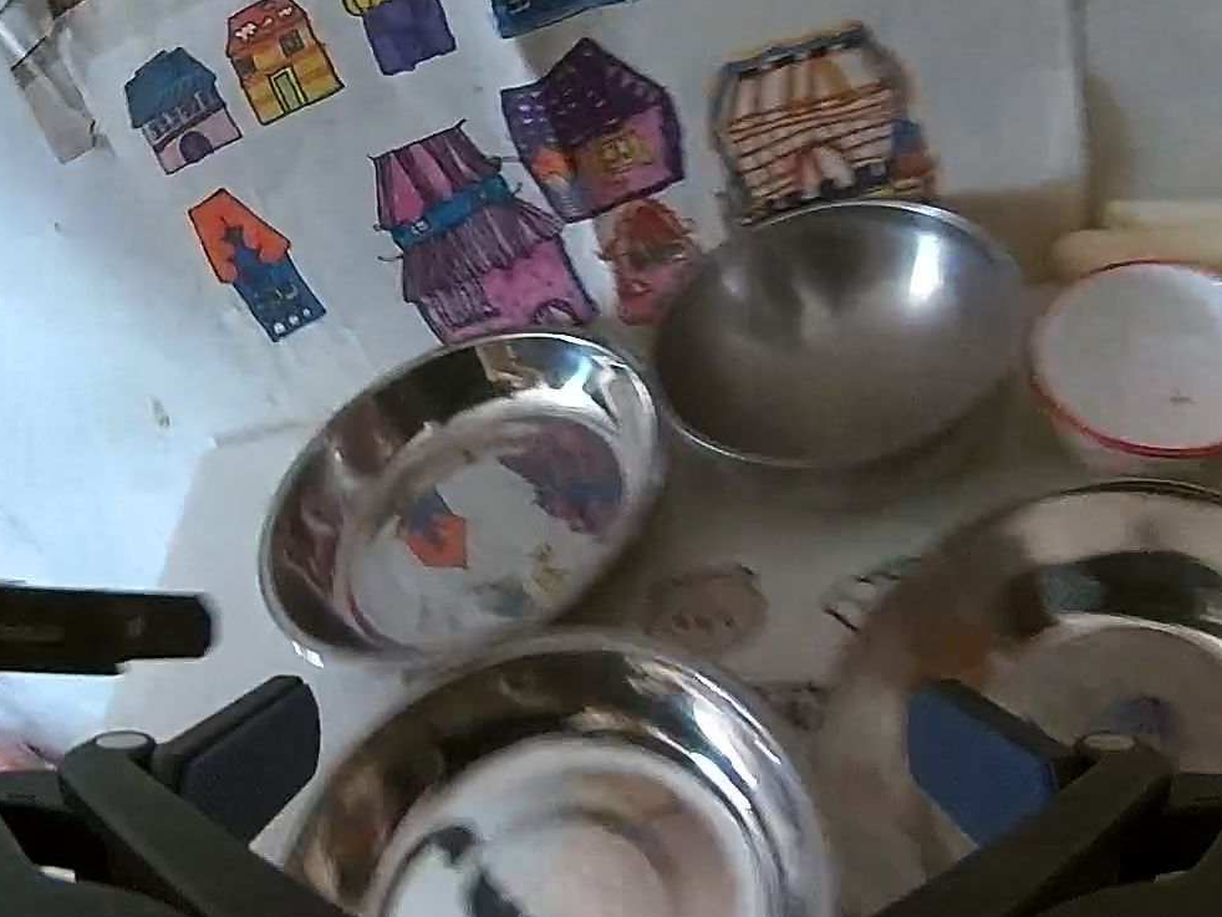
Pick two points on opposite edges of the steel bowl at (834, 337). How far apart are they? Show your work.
Actual size ≈ 12.5 cm
Edges: (656, 377), (1024, 293)
Size in pixels = √((1024 − 656)² + (377 − 293)²) = 377 px
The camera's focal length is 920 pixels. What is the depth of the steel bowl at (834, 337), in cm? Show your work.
Depth = focal length × actual size / size in pixels = 920 × 12.5 / 377 = 30.5 cm
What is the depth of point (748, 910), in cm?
20.4
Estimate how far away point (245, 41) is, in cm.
30.3
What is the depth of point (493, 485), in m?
0.367
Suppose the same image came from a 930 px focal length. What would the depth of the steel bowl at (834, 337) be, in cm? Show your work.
Depth = focal length × actual size / size in pixels = 930 × 12.5 / 377 = 30.8 cm
